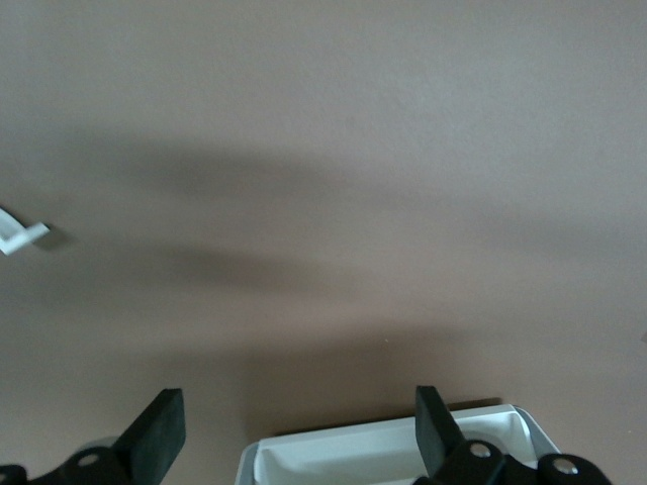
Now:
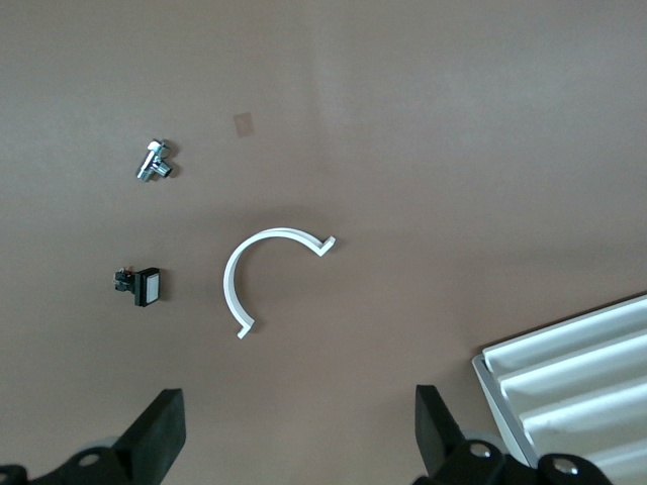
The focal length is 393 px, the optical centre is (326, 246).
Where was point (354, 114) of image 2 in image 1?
[107, 28]
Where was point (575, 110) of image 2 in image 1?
[458, 129]
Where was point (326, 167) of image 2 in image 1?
[46, 106]
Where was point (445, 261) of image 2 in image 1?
[226, 304]
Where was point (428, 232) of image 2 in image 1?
[206, 256]
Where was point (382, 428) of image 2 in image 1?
out of view
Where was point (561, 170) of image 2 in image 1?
[419, 212]
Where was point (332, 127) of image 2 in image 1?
[63, 39]
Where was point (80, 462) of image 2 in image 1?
on the gripper
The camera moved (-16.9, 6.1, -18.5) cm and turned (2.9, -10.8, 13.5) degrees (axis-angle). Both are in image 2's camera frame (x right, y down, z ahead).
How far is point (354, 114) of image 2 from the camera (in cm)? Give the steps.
In image 1: (107, 28)
Lens distortion: small
With the camera's turn undone = (107, 28) rotated by (-2.9, 10.8, -13.5) degrees = (162, 113)
Disparity in x = 162 - 354 = -192 px
Pixels from centre = 162 - 326 = -164 px
Depth = (focal length × move right - pixels from centre × move ahead) / disparity = (393 × (-16.9) - (-164) × (-18.5)) / (-192) = (-6641.7 - 3034) / (-192) = -9675.7 / (-192) = 50.4 cm
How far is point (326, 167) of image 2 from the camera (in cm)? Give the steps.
In image 1: (46, 106)
Lens distortion: small
With the camera's turn undone = (46, 106) rotated by (-2.9, 10.8, -13.5) degrees = (129, 194)
Disparity in x = 129 - 326 = -197 px
Pixels from centre = 129 - 326 = -197 px
Depth = (focal length × move right - pixels from centre × move ahead) / disparity = (393 × (-16.9) - (-197) × (-18.5)) / (-197) = (-6641.7 - 3644.5) / (-197) = -10286.2 / (-197) = 52.2 cm
